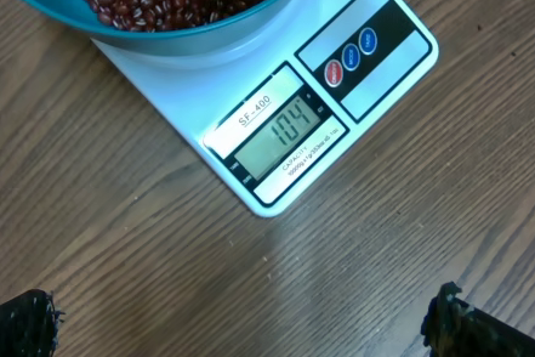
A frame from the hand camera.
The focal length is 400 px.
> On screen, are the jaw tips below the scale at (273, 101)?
Yes.
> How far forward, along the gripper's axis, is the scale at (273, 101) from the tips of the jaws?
It's 15.2 centimetres.
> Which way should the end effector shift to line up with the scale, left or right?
That's right.
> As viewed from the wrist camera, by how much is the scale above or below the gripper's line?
The scale is 1.0 centimetres up.
